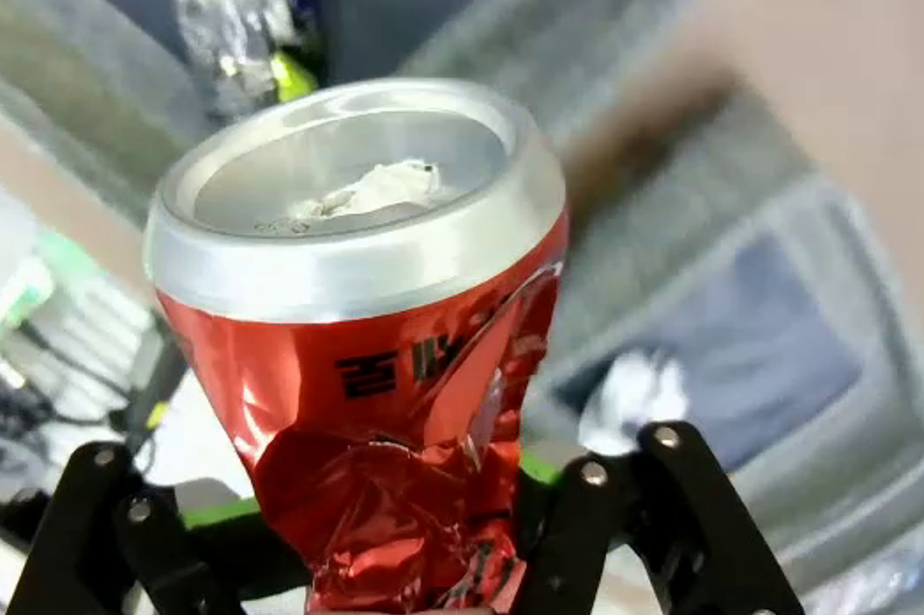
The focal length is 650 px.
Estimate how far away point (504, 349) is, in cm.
8.9
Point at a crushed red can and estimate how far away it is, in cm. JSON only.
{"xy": [357, 246], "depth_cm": 7.5}
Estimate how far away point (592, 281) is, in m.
0.26
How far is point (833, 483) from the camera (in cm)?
34.0
